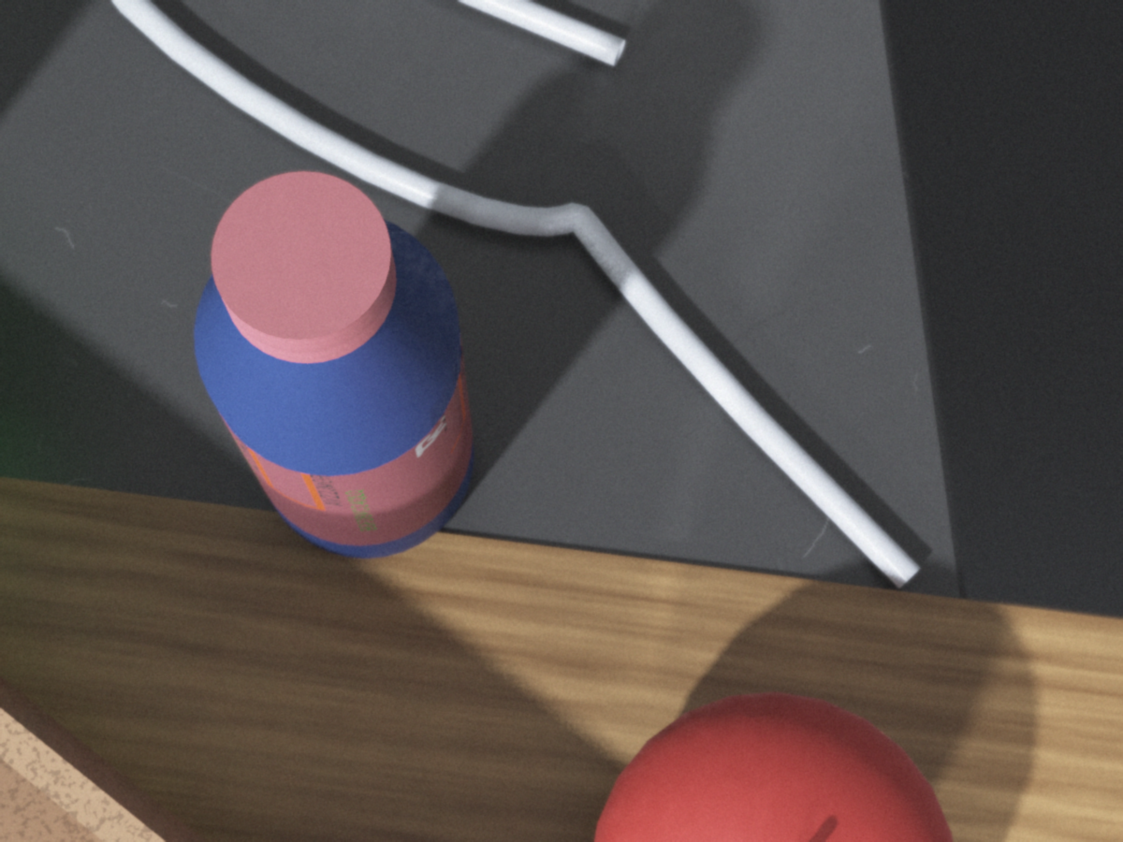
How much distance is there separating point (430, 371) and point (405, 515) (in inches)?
2.63

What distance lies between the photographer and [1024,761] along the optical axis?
0.42 m

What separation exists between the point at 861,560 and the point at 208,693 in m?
0.15

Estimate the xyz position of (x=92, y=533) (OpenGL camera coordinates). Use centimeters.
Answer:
(-10.9, -2.6, -43.6)

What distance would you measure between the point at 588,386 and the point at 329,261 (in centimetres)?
14.4

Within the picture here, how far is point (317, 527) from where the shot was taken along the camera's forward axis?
408 mm

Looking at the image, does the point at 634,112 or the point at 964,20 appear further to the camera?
the point at 964,20

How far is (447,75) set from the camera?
0.47 meters

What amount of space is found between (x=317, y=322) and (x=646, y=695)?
0.501 feet

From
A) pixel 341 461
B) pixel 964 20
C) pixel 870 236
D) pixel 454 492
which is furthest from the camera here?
pixel 964 20

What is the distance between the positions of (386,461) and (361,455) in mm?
11

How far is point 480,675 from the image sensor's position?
428 mm

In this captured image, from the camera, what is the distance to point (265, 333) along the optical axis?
0.31 meters

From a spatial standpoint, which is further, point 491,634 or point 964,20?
point 964,20

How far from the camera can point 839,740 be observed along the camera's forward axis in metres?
0.37

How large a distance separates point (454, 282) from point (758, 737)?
0.15 metres

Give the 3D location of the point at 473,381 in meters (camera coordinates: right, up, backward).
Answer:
(-0.021, 0.010, -0.449)

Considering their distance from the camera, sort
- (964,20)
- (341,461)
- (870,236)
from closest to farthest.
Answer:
(341,461)
(870,236)
(964,20)

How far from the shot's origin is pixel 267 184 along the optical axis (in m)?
0.32

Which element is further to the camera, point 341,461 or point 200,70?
point 200,70

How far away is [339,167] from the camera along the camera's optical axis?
0.46 metres

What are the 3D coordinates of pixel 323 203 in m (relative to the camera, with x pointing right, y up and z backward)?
(-0.040, 0.037, -0.317)

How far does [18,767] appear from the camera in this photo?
0.35 meters
